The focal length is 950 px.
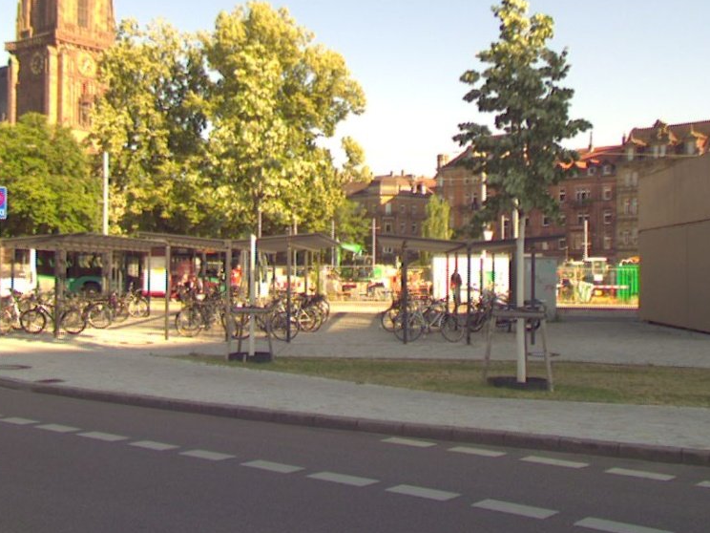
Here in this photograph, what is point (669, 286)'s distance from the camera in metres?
28.5

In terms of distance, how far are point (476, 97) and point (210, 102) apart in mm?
54354

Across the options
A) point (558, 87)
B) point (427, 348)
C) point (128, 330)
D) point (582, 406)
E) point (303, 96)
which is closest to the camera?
point (582, 406)

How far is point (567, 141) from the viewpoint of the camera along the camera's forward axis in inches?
536

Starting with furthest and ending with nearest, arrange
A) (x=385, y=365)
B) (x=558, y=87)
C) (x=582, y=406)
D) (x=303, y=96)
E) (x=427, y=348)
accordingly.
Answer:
(x=303, y=96)
(x=427, y=348)
(x=385, y=365)
(x=558, y=87)
(x=582, y=406)

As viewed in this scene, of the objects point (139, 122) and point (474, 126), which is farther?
point (139, 122)

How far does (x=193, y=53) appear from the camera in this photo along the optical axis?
2931 inches

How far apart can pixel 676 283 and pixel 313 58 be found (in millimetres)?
41056

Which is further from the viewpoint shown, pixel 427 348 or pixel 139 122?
pixel 139 122

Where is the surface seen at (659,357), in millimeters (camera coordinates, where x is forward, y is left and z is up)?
(20076, -6217, -1805)

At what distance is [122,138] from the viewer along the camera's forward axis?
66.5m

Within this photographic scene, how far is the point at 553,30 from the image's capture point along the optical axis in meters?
13.7

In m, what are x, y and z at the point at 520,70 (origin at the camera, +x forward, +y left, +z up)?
(13.17, -2.24, 2.62)

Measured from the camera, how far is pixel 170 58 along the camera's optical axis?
72.0 meters

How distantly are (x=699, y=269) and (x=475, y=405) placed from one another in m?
16.6

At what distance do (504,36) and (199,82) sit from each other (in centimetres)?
6150

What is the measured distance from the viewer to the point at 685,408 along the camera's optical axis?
11280mm

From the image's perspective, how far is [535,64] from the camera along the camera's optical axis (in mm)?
13621

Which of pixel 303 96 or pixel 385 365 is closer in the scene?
pixel 385 365

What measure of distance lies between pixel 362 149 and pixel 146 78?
1686 centimetres

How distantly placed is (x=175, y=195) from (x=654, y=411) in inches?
2289

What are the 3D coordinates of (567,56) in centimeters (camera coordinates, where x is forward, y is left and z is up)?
(1374, -300, 291)

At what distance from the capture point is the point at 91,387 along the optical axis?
12031 millimetres
